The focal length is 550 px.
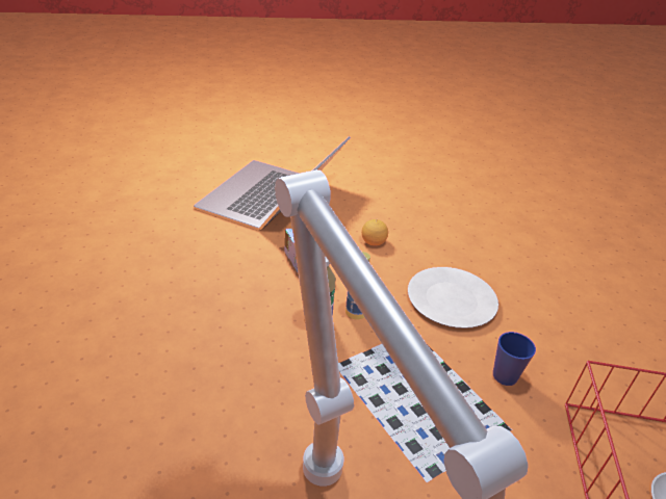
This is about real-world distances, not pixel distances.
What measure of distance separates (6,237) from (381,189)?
41.16 inches

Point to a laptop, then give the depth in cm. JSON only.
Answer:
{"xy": [251, 193], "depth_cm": 161.6}

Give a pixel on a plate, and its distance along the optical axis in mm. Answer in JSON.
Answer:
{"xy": [453, 296], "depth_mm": 1317}

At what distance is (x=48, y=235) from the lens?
4.623 feet

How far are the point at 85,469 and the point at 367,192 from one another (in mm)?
1084

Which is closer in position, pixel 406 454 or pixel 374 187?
pixel 406 454

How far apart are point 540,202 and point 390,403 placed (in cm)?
96.3

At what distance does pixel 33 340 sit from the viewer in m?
1.124

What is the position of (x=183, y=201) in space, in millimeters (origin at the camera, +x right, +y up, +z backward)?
(-433, 140, -1582)

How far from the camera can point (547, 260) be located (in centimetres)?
146.9

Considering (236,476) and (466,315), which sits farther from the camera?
(466,315)

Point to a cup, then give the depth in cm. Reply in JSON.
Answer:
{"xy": [509, 364], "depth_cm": 106.8}

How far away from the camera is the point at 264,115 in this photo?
2.102 meters

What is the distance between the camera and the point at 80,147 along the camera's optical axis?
180.2 centimetres

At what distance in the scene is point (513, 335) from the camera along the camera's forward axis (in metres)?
1.106

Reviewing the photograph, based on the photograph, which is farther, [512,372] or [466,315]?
[466,315]

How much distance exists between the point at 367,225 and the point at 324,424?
69.9cm

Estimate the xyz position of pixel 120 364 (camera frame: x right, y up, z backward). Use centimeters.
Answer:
(-42.5, -22.9, -108.9)

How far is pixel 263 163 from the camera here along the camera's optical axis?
1770mm

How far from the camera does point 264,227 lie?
1.501 m
